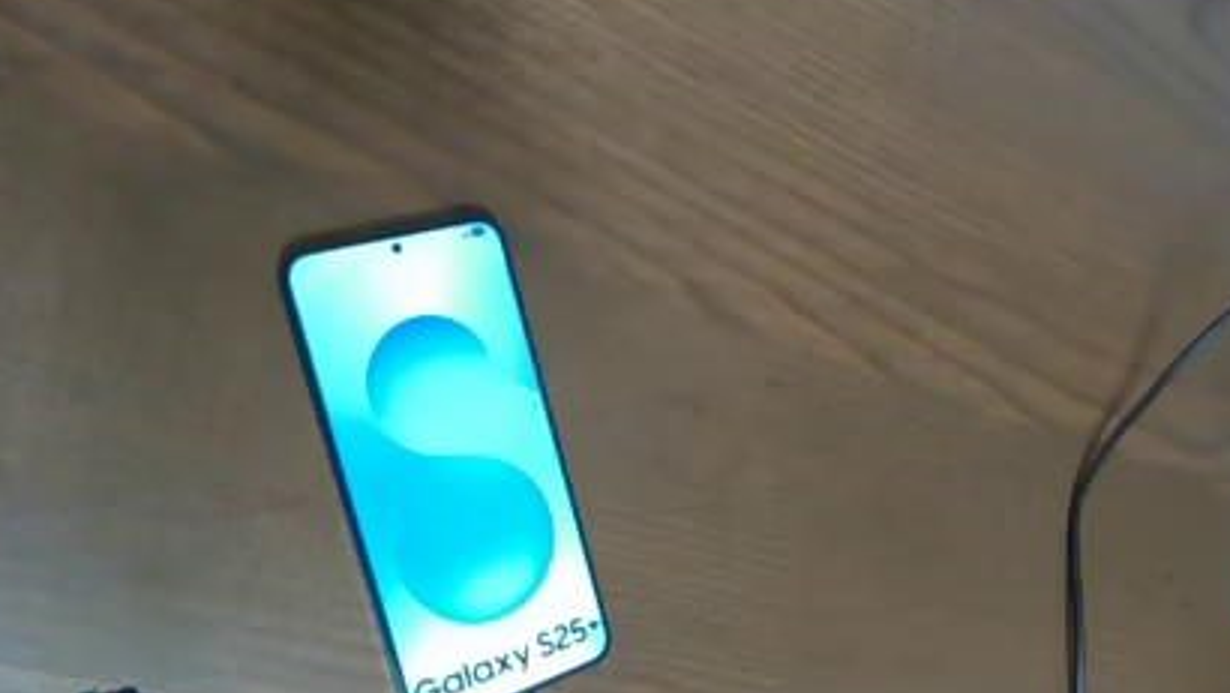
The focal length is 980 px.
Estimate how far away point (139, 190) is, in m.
0.282
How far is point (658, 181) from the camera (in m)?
0.366
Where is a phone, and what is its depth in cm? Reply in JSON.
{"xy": [400, 286], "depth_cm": 30.8}
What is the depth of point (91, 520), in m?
0.274
